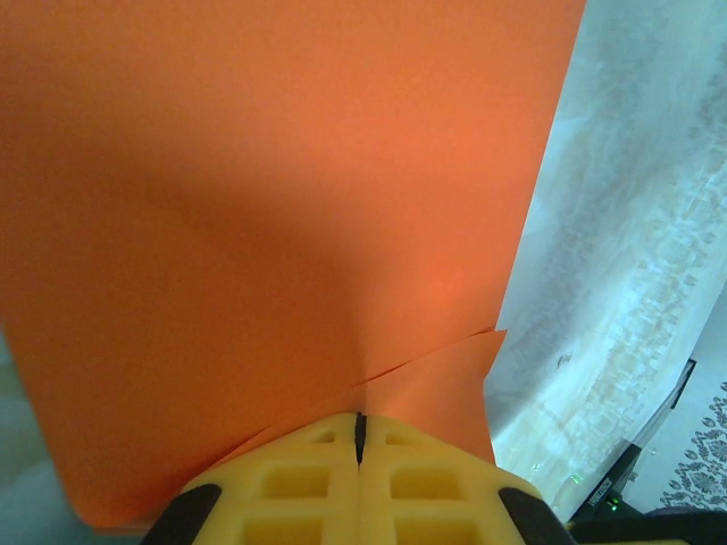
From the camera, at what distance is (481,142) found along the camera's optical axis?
0.299ft

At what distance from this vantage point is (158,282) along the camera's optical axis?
0.06 m

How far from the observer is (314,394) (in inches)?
3.35

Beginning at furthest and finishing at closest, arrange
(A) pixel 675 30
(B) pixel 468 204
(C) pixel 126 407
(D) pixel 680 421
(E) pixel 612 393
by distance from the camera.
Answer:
(D) pixel 680 421
(E) pixel 612 393
(A) pixel 675 30
(B) pixel 468 204
(C) pixel 126 407

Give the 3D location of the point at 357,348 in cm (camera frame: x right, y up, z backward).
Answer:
(0.0, -1.4, -8.8)

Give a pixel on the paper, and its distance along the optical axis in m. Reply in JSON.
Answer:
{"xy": [273, 204], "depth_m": 0.067}

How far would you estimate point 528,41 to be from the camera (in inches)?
3.45

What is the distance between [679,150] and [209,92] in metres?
0.20

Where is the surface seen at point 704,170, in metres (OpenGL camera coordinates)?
(0.177, 0.054, -0.224)

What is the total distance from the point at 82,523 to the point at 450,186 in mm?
86

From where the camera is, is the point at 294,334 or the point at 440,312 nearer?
the point at 294,334

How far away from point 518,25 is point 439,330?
0.213 ft

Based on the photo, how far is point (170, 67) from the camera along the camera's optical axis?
5.1 centimetres

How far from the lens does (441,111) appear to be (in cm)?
8.1

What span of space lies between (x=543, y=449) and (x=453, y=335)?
143 millimetres

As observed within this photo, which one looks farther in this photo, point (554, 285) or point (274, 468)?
point (554, 285)

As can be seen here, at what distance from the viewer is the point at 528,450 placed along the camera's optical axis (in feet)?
0.65

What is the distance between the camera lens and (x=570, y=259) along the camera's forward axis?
0.14 metres
